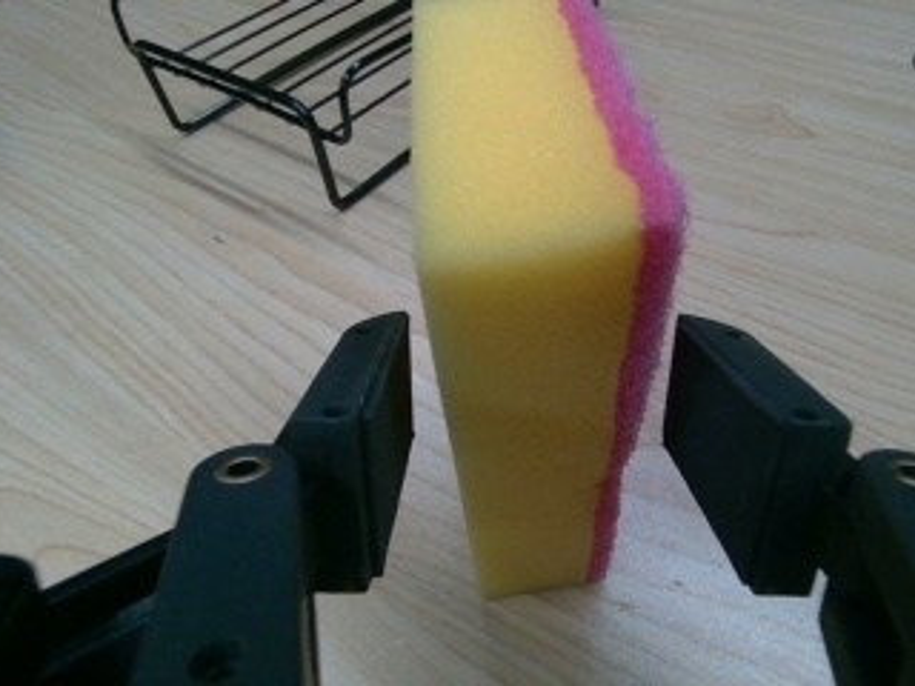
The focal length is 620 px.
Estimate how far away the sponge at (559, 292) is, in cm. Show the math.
Real span ≈ 3.1 cm
Opposite edges: (425, 300), (671, 287)
Span in pixels = √((671 - 425)² + (300 - 287)²) = 246 px
Distance from the camera = focal length · real span / span in pixels = 620 · 3.1 / 246 = 7.8 cm
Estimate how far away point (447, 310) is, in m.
0.079
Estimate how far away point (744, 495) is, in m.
0.082
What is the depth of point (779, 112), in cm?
27.0
